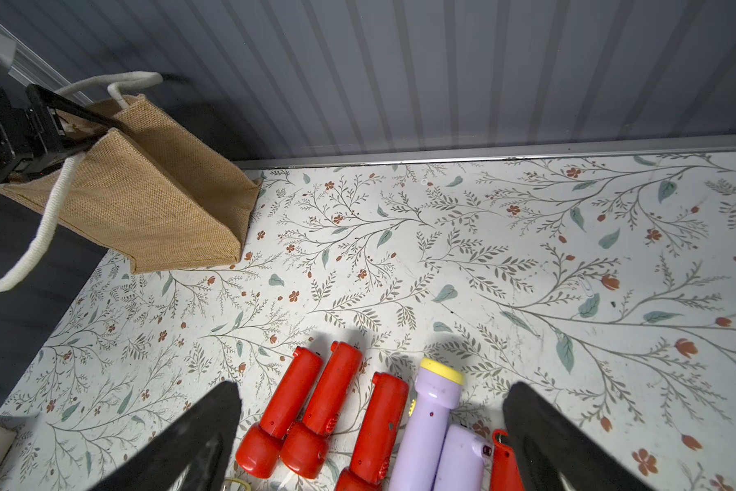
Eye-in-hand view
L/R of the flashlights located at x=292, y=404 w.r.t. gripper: left
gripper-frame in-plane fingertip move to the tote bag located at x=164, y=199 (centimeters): left by 30.3, then down by 3.7
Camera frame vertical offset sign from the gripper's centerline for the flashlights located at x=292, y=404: down
